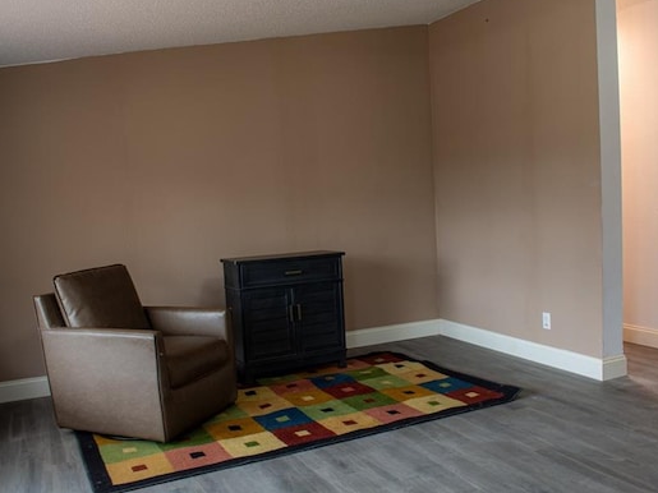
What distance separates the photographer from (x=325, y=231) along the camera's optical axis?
5.15m

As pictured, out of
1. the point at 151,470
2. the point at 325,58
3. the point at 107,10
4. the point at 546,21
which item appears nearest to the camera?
the point at 151,470

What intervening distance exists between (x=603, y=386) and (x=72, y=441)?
9.63ft

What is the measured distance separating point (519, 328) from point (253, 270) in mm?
1897

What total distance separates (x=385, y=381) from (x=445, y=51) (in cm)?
266

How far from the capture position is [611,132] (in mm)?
3902

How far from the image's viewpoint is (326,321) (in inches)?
178

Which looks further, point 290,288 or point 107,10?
point 290,288

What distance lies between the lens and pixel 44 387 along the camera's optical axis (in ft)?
14.3

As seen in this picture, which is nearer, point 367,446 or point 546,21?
point 367,446

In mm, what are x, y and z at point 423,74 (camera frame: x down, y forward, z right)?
(-1396, 5419, 769)

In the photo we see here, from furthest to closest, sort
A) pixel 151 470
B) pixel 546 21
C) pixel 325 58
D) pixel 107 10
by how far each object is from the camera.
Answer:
pixel 325 58
pixel 546 21
pixel 107 10
pixel 151 470

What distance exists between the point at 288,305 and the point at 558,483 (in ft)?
7.28

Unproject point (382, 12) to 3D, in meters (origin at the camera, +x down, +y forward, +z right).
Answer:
(-1.63, 4.66, 0.38)

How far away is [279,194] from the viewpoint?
499 centimetres

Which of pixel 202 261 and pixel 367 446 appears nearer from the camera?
pixel 367 446

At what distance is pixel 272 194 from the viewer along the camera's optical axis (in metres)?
4.97

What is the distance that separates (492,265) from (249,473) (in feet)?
8.74

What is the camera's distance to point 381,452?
119 inches

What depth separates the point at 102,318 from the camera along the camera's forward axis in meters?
3.56

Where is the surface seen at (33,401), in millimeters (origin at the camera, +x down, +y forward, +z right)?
(977, 4242, -1856)

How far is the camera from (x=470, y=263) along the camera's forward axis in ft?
16.8

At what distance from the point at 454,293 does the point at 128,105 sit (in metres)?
2.81
